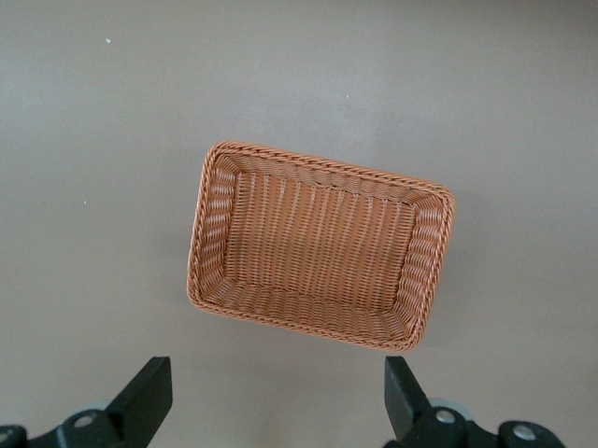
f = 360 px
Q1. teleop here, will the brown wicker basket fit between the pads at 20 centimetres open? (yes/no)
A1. No.

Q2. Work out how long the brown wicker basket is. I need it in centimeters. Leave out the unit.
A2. 34

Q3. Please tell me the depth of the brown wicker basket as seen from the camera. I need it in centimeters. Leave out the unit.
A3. 55

